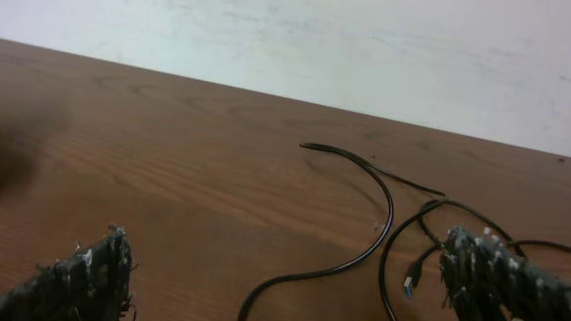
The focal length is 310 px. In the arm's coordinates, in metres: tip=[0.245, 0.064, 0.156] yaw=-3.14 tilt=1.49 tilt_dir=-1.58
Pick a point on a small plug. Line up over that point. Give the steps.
Small plug: at (414, 272)
Going straight down, the gripper lands: below the image
Offset right in the image ~ 0.142 m
Offset up in the image ~ 0.136 m
Image right, in the arm's axes = (cos(yaw), sin(yaw)) = (cos(-3.14), sin(-3.14)) = (-1.000, -0.002)
Image up, in the arm's axes = (-sin(yaw), cos(yaw)) = (0.002, -1.000)
Move = offset right * image right + offset up * image up = 0.142 * (-1.000, -0.002) + 0.136 * (0.002, -1.000) = (-0.142, -0.136) m
Target = tip + move = (0.245, 0.064) + (-0.142, -0.136) = (0.103, -0.072) m
Distance to move = sqrt((-0.142)**2 + (-0.136)**2) = 0.197 m
Lined up before moving (within 0.02 m)? 0.197 >= 0.02, so no
